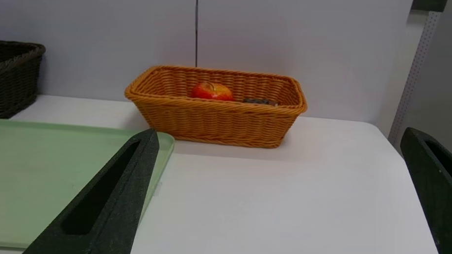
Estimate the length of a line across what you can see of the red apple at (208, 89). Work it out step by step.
True size: about 6.7 cm
Endpoints: (193, 88), (231, 92)
Size in pixels = sqrt((231 - 193)^2 + (92 - 88)^2) = 38 px
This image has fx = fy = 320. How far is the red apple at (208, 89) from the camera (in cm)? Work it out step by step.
Distance = focal length * true size / size in pixels = 320 * 6.7 / 38 = 56.4 cm
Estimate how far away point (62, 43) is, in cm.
63.3
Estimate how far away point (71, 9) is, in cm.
60.4
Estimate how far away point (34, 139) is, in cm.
50.1
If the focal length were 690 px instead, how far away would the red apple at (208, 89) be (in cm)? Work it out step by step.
Distance = focal length * true size / size in pixels = 690 * 6.7 / 38 = 121.7 cm
